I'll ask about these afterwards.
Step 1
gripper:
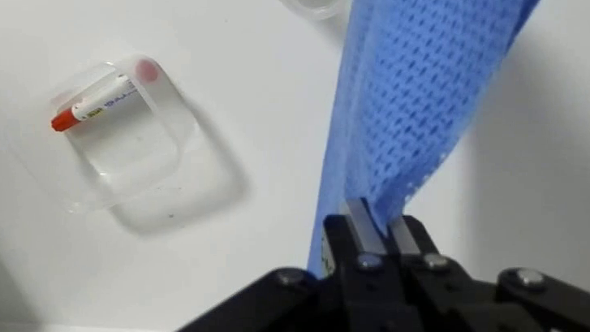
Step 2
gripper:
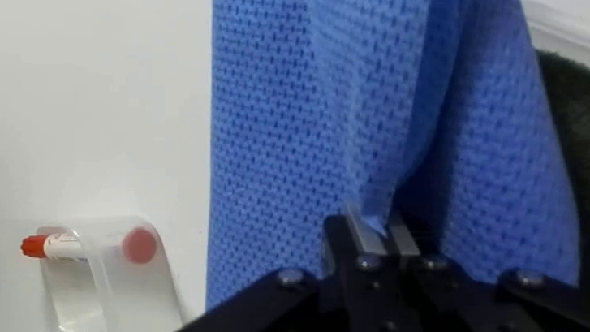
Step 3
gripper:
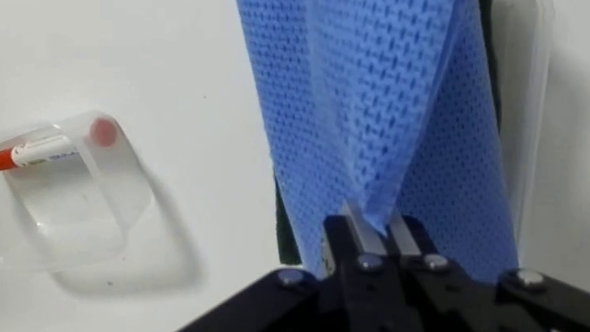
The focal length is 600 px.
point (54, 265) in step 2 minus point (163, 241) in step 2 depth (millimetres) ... 78
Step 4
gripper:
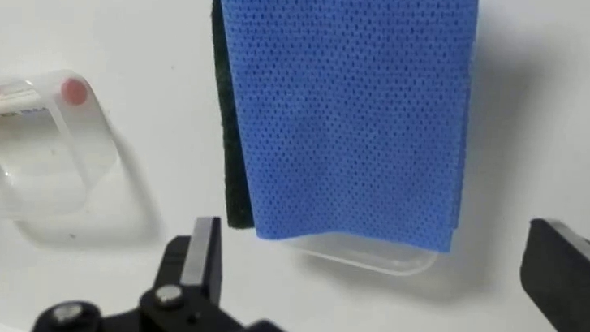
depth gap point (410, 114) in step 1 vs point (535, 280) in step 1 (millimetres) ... 33
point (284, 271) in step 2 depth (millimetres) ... 121
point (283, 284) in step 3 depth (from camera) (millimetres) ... 118
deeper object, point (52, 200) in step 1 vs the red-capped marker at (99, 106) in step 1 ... point (52, 200) in step 1
